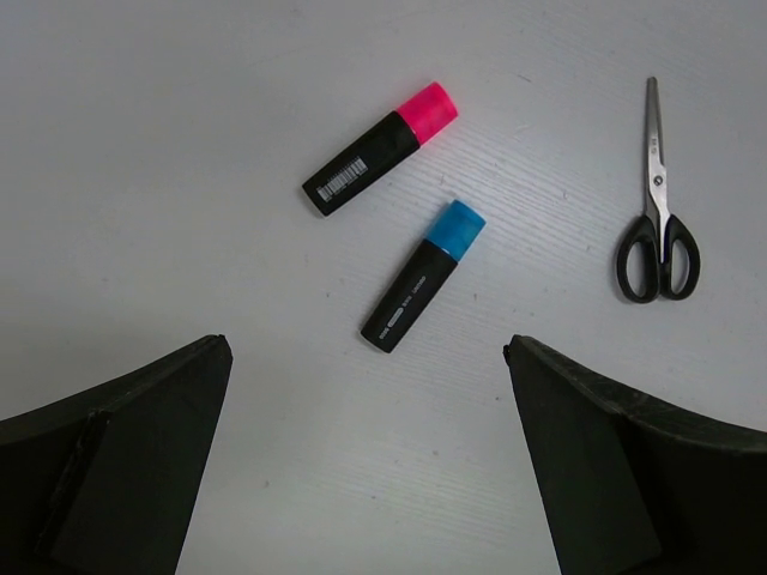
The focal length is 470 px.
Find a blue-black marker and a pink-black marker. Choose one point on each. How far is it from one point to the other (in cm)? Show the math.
Blue-black marker: at (435, 258), depth ≈ 29.0 cm
Pink-black marker: at (429, 110), depth ≈ 28.1 cm
Offset across the image ≈ 8.8 cm
Depth offset = 29.0 − 28.1 = 0.9 cm
Total distance = √(offset across the image² + depth offset²) = √(8.8² + 0.9²) = 8.8 cm
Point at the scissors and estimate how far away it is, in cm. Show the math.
Pixel: (656, 230)
Edge pixels: (658, 92), (658, 295)
Size in the image = 295 − 92 = 203 px
True size ≈ 14.2 cm
Distance = focal length × true size ÷ size in the image = 470 × 14.2 ÷ 203 = 32.9 cm
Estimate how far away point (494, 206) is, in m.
0.310
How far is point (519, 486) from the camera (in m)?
0.333
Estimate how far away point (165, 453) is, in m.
0.108
